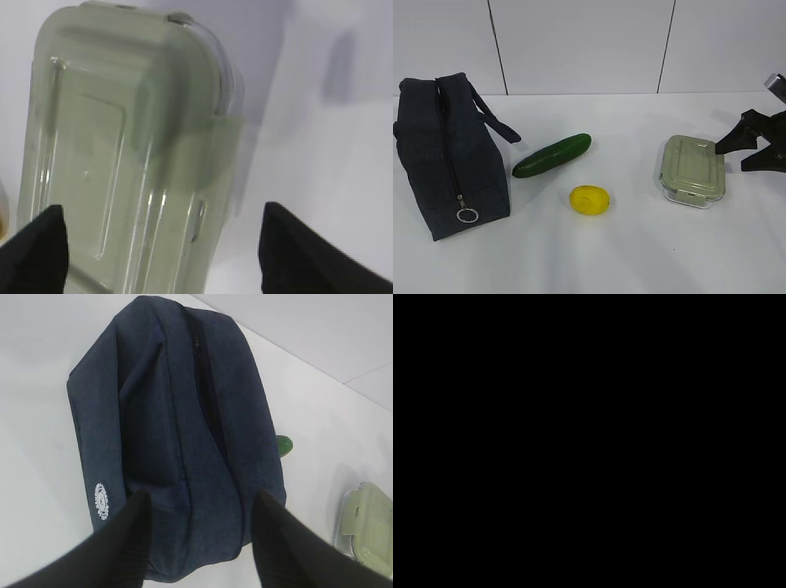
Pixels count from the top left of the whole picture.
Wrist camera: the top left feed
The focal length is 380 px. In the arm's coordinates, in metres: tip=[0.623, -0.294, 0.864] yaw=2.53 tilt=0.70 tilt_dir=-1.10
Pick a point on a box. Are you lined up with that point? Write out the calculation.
Box: at (124, 172)
Spot straight below the gripper: (200, 210)
Gap right in the picture ≈ -0.031 m
Gap up in the picture ≈ 0.013 m
Picture right, in the arm's axes = (cos(yaw), sin(yaw)) = (cos(2.53), sin(2.53)) = (-0.819, 0.574)
Picture up, in the arm's axes = (-sin(yaw), cos(yaw)) = (-0.574, -0.819)
Move = gap right · picture right + gap up · picture up = -0.031 · (-0.819, 0.574) + 0.013 · (-0.574, -0.819) = (0.018, -0.028) m
New position = tip + move = (0.623, -0.294) + (0.018, -0.028) = (0.641, -0.322) m
Distance to move = √(0.018² + (-0.028)²) = 0.033 m
Lined up (within 0.02 m)? 0.033 ≥ 0.02, so no
